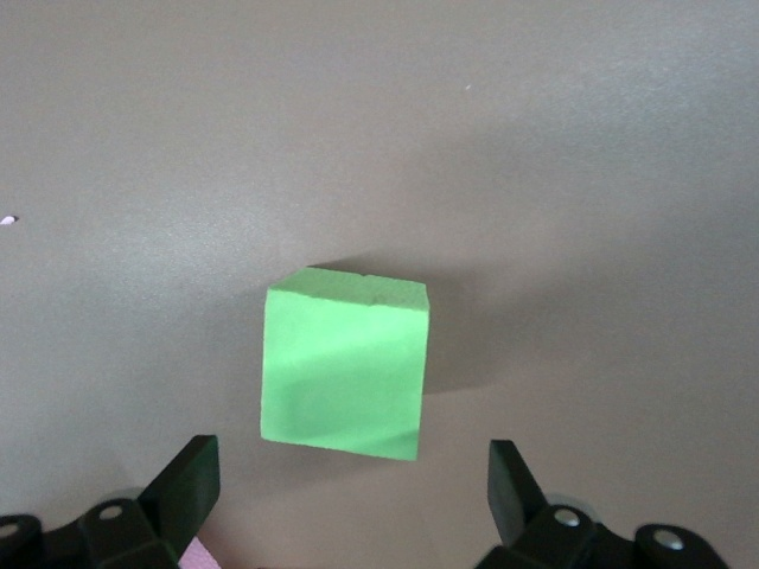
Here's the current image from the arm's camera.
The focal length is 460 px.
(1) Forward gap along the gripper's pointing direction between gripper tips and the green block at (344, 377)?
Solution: 0.8 centimeters.
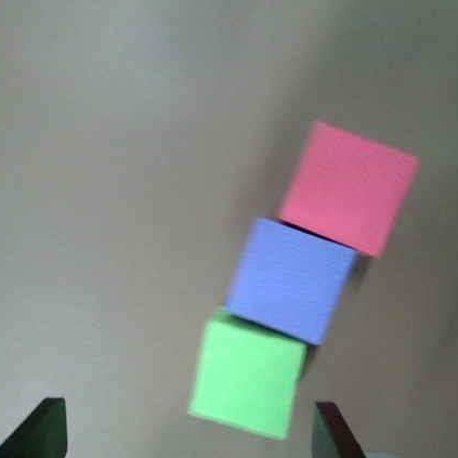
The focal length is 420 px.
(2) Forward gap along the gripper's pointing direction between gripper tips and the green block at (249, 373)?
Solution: 8.9 centimeters.
